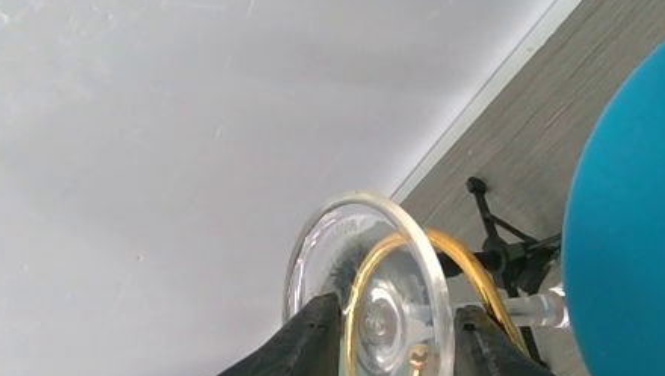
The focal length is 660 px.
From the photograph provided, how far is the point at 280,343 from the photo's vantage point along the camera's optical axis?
0.112 m

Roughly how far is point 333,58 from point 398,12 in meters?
0.061

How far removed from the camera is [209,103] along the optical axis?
0.523 meters

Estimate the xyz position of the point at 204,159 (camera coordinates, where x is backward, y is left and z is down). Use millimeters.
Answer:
(-576, 107, -23)

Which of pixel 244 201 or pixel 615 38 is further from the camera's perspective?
pixel 244 201

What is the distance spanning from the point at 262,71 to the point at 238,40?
0.039 m

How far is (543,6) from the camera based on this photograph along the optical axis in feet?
1.753

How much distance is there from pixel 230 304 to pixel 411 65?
0.409 meters

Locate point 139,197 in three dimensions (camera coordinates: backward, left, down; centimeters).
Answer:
(-59.0, 16.5, 0.9)

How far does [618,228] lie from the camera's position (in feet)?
0.355

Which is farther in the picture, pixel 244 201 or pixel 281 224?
pixel 281 224

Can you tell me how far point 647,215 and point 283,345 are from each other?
6.6 centimetres

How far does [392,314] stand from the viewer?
0.546 feet

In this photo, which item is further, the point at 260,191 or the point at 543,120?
the point at 260,191

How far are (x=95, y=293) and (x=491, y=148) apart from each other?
1.409 ft

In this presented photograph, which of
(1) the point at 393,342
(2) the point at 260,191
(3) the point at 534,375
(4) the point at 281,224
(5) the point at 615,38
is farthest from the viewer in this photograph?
(4) the point at 281,224

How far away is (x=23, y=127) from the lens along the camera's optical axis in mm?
486

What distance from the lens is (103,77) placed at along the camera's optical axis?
472mm

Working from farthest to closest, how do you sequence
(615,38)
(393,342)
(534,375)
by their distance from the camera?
(615,38) > (393,342) > (534,375)

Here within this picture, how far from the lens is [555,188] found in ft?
1.708

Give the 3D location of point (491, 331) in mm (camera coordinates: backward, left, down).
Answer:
(-116, -29, 26)

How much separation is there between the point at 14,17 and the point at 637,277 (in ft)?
1.329

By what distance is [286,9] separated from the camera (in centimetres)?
46.9
